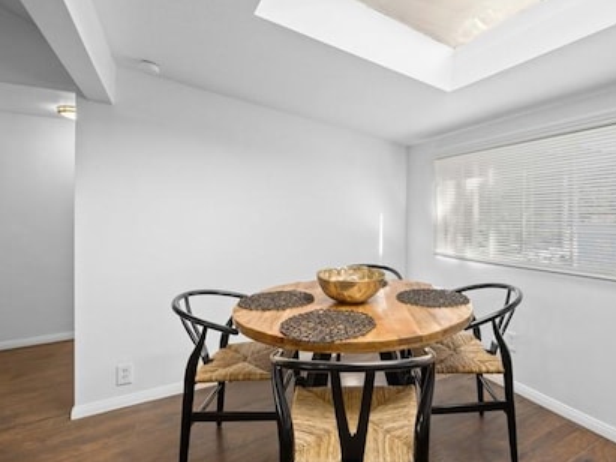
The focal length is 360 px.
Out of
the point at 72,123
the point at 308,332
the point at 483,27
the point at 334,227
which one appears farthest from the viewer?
the point at 72,123

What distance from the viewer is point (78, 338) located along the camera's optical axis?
8.22 feet

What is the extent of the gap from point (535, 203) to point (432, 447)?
5.52 feet

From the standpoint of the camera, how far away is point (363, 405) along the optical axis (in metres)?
1.10

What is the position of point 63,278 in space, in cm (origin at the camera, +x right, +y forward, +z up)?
(-234, 405, -48)

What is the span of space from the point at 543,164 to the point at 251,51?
193 cm

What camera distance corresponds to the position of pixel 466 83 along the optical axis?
2055 millimetres

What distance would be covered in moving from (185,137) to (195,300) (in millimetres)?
1148

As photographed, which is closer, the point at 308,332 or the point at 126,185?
the point at 308,332

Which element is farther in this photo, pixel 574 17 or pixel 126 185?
pixel 126 185

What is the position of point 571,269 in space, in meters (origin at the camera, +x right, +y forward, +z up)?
(1.64, 1.97, -0.24)

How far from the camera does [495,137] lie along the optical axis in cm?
253

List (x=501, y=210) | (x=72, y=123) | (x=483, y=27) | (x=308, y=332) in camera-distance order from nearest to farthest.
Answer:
(x=308, y=332) < (x=483, y=27) < (x=501, y=210) < (x=72, y=123)

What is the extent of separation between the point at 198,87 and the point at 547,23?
7.22 ft

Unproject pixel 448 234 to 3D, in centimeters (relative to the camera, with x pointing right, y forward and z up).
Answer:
(127, 303, -4)

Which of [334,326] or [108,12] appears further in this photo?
[108,12]

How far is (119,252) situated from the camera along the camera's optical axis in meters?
2.59

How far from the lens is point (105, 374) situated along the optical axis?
8.30 ft

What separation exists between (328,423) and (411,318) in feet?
1.69

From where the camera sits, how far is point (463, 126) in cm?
278

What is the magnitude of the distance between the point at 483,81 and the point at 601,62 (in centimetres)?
58

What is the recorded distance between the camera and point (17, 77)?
8.04 ft

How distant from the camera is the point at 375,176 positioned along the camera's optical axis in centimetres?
341
